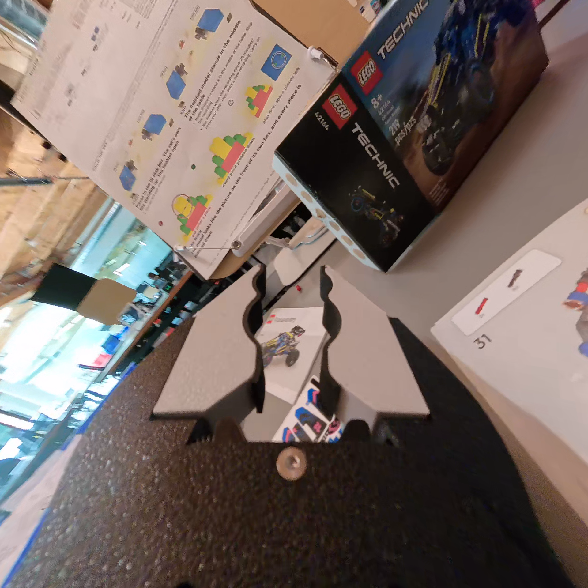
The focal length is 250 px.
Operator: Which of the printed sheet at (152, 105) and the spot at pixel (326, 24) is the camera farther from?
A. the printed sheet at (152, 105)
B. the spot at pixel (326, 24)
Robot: A
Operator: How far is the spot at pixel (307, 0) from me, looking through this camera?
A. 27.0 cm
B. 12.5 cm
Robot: A
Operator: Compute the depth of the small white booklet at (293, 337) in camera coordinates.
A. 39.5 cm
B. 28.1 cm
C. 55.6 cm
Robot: B
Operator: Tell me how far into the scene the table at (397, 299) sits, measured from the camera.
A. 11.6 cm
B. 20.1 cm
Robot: B
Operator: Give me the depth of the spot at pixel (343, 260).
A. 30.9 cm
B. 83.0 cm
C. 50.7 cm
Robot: A
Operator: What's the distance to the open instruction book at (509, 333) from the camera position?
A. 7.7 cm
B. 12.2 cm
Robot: B
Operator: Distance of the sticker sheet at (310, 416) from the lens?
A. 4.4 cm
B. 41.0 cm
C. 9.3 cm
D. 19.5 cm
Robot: D
